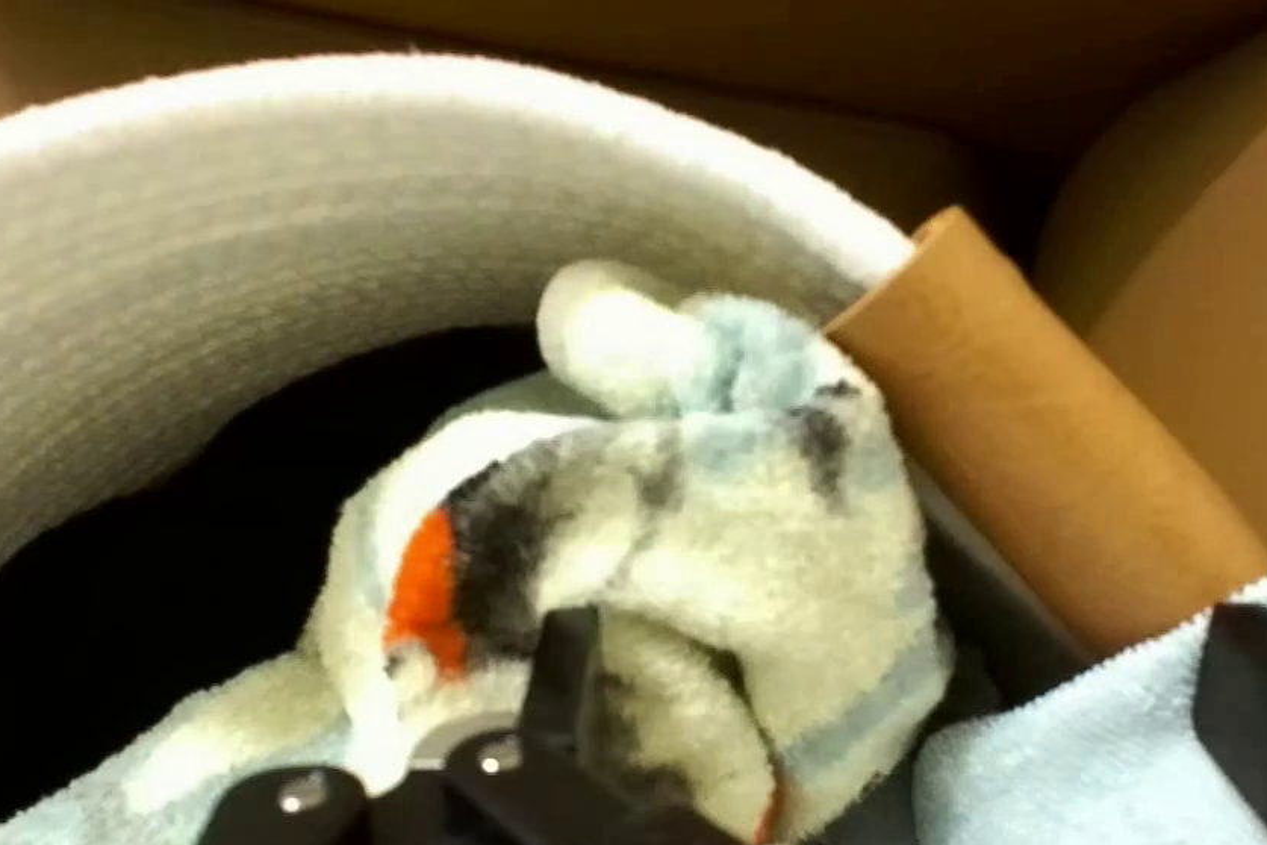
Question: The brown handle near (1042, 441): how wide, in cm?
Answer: Approximately 2.9 cm

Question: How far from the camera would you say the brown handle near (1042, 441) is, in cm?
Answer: Approximately 15.3 cm

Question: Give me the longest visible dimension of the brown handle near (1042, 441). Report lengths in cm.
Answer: Approximately 6.3 cm

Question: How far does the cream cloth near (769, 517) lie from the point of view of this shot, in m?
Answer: Approximately 0.153 m

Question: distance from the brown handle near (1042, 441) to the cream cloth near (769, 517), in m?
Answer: Approximately 0.039 m

